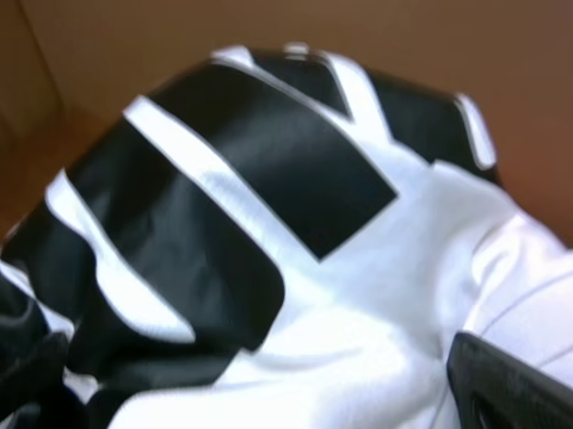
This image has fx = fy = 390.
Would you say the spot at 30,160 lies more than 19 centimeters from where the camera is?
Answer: Yes
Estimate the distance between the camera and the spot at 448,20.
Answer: 15.6 centimeters
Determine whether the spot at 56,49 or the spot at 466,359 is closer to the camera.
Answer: The spot at 466,359
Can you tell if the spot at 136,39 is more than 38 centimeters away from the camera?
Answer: No
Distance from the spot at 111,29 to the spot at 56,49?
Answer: 7.5 centimeters
